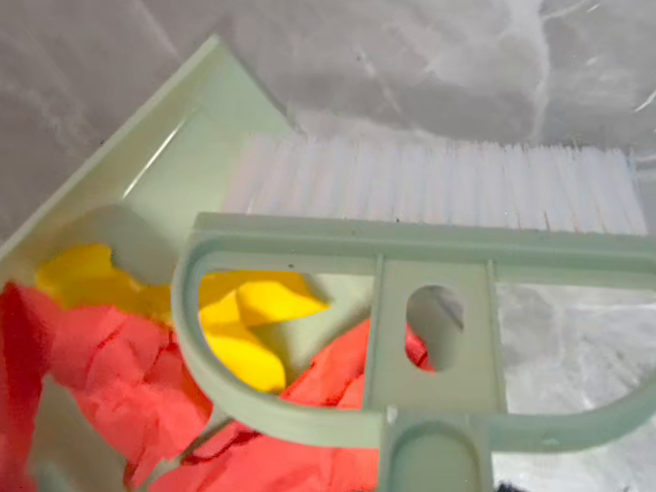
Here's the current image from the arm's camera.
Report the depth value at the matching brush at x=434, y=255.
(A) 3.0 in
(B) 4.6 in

B

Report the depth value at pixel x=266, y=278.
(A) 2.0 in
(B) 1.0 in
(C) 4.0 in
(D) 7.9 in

D

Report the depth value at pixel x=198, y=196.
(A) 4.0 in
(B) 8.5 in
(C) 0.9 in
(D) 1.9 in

B

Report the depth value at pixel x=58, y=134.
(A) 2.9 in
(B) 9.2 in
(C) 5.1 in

B

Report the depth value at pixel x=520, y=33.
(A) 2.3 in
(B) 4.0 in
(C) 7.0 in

C

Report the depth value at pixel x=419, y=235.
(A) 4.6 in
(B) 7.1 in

A

